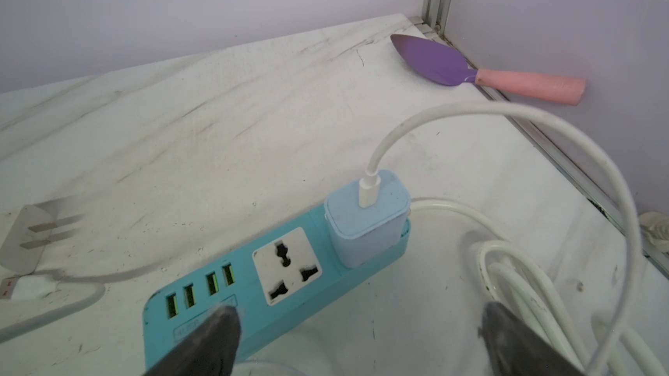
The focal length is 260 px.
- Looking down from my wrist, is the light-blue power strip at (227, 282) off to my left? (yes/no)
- yes
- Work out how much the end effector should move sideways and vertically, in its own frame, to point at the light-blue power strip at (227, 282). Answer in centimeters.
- left 7.9 cm and down 3.9 cm
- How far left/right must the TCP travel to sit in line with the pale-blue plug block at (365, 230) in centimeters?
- right 0.3 cm
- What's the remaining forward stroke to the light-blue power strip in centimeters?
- 5.0 cm
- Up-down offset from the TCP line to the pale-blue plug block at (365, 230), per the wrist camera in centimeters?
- up 0.3 cm
